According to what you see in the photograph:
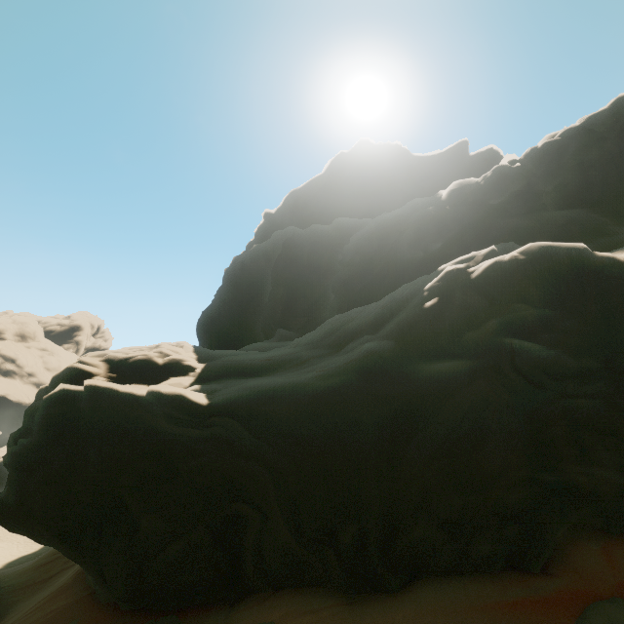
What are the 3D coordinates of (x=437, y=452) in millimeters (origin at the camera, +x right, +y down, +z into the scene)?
(3598, 4046, 8961)

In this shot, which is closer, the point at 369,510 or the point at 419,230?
the point at 369,510

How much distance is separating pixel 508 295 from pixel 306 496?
30.4ft

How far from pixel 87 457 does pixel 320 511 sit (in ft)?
27.0

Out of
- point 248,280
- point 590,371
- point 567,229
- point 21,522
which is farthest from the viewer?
point 248,280

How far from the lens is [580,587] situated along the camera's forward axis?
7.27m

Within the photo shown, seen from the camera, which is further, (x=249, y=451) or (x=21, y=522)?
(x=21, y=522)

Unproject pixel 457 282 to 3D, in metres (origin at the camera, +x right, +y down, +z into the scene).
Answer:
(5.55, -1.13, 11.88)

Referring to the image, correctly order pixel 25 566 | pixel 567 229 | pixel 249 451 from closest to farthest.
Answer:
pixel 249 451 → pixel 567 229 → pixel 25 566

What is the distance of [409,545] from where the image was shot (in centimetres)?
778

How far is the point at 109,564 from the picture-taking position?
9.95m

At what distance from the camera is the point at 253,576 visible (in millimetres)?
10148

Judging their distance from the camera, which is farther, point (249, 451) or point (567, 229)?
point (567, 229)

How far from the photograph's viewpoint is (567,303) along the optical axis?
9.39m

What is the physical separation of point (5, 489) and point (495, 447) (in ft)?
56.9

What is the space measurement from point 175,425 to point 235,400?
2.39 m

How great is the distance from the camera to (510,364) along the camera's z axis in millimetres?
8555

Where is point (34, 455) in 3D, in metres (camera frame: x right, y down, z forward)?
(-9.67, 5.01, 10.88)

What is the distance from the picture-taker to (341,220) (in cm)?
3250

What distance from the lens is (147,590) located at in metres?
9.91

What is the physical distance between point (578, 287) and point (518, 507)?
6.42m

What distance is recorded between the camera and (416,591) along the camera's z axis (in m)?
7.78

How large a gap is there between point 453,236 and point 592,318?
12.0 metres
